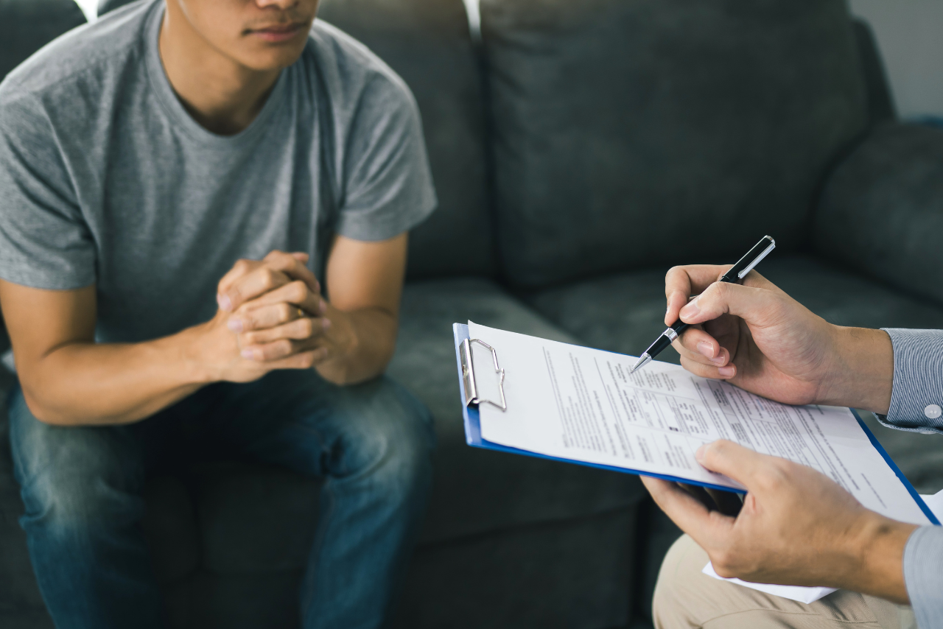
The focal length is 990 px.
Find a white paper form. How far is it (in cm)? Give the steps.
Location: (669, 420)
Endpoints: (477, 374), (929, 521)
Apparent span = sqrt((929 - 477)**2 + (521 - 374)**2) = 475 px
Actual span ~ 28.7 cm
Distance from the camera = focal length * actual span / apparent span = 990 * 28.7 / 475 = 59.8 cm
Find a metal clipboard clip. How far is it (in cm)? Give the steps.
Location: (471, 374)
Endpoints: (467, 339), (492, 406)
Apparent span = sqrt((492 - 467)**2 + (406 - 339)**2) = 72 px
Actual span ~ 4.2 cm
Distance from the camera = focal length * actual span / apparent span = 990 * 4.2 / 72 = 57.8 cm
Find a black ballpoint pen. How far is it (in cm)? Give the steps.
Location: (728, 278)
Endpoints: (630, 372), (773, 239)
Apparent span = sqrt((773 - 630)**2 + (372 - 239)**2) = 195 px
Actual span ~ 12.8 cm
Distance from the camera = focal length * actual span / apparent span = 990 * 12.8 / 195 = 65.0 cm
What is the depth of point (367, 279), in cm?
85.4
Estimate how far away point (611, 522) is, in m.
0.94
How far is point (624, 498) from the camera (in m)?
0.92
